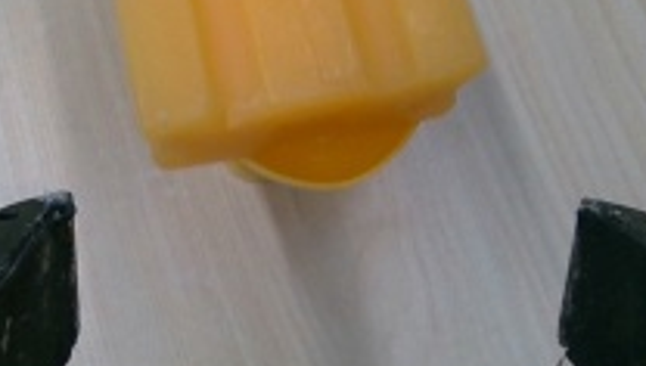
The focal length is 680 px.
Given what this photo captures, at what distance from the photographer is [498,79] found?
23.4 cm

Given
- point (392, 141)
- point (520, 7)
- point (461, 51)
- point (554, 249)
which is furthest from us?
point (520, 7)

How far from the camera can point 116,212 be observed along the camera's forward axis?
20.9cm

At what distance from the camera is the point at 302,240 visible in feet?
0.696

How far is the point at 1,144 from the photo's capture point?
8.32 inches

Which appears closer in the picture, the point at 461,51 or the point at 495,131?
the point at 461,51

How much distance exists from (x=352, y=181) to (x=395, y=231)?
0.202 ft

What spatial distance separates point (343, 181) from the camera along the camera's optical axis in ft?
0.519

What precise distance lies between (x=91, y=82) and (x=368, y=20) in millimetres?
120

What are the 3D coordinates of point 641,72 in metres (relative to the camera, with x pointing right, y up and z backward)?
(0.107, 0.037, -0.239)

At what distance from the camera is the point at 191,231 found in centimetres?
21.0

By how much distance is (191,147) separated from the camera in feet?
0.452

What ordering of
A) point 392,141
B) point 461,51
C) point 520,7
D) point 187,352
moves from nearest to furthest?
point 461,51 → point 392,141 → point 187,352 → point 520,7

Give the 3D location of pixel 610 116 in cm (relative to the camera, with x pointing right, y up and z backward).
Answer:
(9.4, 2.2, -23.4)

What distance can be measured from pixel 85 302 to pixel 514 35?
0.549ft

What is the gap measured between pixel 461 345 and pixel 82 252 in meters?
0.119

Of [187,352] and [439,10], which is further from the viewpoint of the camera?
[187,352]

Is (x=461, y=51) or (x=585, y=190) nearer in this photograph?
(x=461, y=51)

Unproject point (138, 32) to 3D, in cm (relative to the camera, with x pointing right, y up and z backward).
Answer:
(-3.7, 3.0, -13.2)

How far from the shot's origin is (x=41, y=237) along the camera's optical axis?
81mm

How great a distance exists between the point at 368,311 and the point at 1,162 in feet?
0.414

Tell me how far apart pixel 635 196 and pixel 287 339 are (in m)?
0.121

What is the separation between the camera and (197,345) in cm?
20.0
